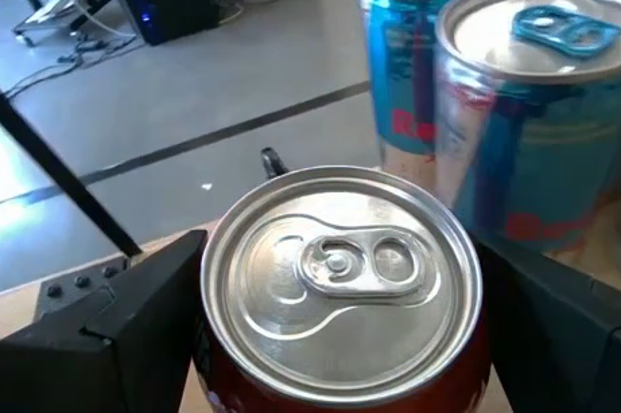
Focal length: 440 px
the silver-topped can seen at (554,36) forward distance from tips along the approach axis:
1.4cm
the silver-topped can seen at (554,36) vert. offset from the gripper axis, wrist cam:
up 5.1cm
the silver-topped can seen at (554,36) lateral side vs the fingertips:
right
